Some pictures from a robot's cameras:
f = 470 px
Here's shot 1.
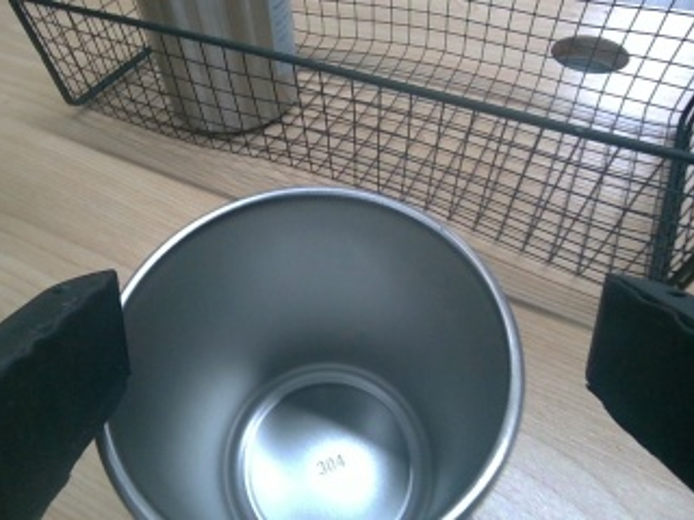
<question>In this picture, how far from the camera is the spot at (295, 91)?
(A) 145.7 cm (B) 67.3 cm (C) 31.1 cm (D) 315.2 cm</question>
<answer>C</answer>
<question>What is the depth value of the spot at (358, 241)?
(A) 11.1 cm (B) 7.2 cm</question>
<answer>A</answer>
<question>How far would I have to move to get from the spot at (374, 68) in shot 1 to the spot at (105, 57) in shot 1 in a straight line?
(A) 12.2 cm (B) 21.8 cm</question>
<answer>B</answer>
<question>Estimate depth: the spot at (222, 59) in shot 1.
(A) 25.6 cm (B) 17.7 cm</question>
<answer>A</answer>
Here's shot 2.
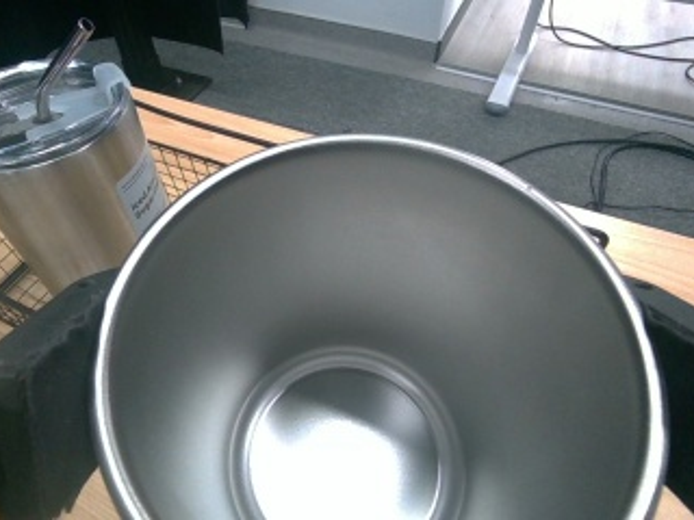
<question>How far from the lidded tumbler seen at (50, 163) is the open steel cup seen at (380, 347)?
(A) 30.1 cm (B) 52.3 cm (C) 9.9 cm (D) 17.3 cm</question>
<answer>D</answer>
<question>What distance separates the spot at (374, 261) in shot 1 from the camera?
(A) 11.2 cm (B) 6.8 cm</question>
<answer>A</answer>
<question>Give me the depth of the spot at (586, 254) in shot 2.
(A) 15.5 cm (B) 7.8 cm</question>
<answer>B</answer>
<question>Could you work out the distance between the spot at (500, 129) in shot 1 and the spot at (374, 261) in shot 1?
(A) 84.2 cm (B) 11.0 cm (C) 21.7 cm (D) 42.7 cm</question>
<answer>C</answer>
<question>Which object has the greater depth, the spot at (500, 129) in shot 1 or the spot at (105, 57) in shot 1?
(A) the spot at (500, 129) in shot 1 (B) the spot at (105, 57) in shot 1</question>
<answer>B</answer>
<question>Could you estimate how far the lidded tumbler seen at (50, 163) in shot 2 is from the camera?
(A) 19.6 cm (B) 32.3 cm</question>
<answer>A</answer>
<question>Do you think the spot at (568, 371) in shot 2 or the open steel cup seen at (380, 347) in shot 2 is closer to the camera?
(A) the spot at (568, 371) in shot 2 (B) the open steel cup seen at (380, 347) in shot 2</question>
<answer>A</answer>
